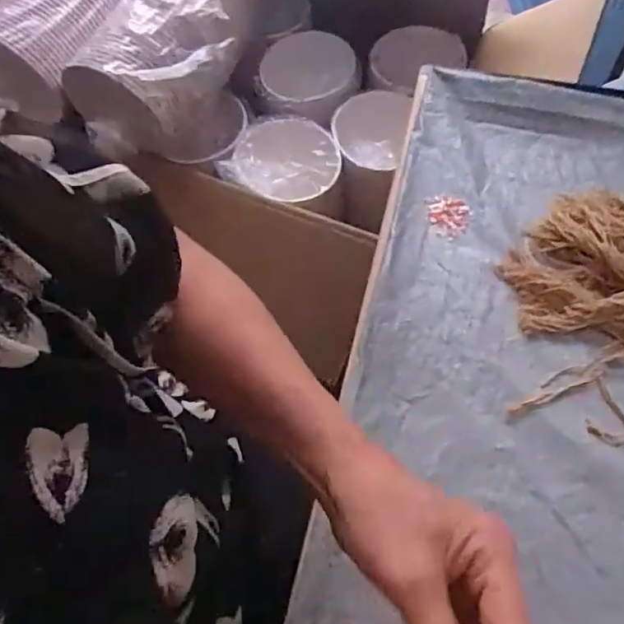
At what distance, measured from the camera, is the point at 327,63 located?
39.20 inches

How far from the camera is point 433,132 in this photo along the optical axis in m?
0.67

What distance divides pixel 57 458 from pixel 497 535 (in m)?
0.21

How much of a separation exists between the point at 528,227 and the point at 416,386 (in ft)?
0.69

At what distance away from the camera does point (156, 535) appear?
308 mm

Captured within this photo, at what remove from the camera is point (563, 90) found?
65.9 cm

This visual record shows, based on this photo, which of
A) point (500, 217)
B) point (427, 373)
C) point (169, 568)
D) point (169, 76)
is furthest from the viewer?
point (169, 76)

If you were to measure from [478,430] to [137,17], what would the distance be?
685mm

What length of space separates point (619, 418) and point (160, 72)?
2.209ft

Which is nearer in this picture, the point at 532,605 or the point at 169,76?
the point at 532,605

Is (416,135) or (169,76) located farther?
(169,76)

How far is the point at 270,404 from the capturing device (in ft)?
1.22

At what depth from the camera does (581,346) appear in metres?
0.56

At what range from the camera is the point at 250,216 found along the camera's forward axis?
2.915ft

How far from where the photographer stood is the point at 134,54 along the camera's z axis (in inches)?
30.56

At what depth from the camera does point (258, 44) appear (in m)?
0.98

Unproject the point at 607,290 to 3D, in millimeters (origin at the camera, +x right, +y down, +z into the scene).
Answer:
(281, -21, 565)

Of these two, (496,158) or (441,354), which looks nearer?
(441,354)

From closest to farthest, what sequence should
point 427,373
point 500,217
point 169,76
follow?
1. point 427,373
2. point 500,217
3. point 169,76

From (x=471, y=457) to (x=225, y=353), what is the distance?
26.5 centimetres

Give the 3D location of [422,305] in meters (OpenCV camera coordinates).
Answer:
(0.109, -0.008, 0.589)

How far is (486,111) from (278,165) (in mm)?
351

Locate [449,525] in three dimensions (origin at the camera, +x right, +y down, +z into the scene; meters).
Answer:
(0.068, 0.105, 0.308)
